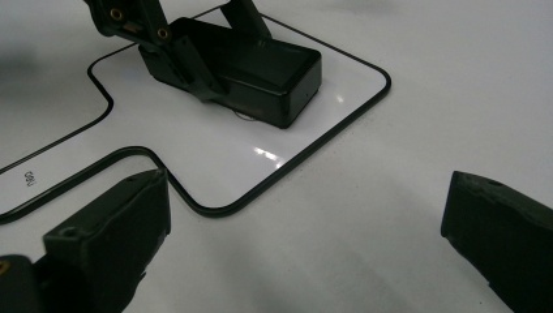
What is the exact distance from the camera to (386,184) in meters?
0.152

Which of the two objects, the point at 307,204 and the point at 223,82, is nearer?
the point at 307,204

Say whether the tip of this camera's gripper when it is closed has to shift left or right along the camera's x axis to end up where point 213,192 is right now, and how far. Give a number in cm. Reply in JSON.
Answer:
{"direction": "left", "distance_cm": 4.3}

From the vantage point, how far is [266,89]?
161mm

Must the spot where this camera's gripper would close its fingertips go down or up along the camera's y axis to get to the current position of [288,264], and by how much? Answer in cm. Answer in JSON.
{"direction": "down", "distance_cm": 4.3}

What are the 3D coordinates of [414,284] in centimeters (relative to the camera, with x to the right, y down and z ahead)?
(5.9, 5.5, 12.1)

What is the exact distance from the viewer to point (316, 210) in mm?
146

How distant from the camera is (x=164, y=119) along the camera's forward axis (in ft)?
0.633

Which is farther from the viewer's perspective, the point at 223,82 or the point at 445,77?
the point at 445,77

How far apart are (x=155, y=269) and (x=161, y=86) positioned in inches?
5.46

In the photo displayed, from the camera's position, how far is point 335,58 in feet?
0.727

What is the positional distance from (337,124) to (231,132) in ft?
0.218

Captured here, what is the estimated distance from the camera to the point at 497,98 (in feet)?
0.608

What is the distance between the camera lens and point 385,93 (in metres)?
0.192

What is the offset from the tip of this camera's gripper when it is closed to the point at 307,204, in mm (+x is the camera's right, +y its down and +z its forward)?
(7, 19, 37)

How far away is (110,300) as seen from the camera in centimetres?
6.1

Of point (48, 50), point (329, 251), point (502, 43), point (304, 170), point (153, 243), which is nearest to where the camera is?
point (153, 243)

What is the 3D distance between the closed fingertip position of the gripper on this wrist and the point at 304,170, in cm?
5.0

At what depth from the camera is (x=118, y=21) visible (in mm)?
139

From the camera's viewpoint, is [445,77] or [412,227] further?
[445,77]

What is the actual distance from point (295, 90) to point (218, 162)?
0.200 feet

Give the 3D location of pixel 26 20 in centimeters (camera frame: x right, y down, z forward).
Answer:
(-29.2, -15.9, 33.0)

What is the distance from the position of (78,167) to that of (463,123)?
23.8 centimetres

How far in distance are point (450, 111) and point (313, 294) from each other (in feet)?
0.471

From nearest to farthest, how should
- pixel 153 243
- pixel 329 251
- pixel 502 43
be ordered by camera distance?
pixel 153 243 < pixel 329 251 < pixel 502 43

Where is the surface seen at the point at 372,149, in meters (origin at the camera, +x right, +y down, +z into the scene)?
(0.057, -0.004, 0.168)

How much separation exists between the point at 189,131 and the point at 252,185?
0.061 m
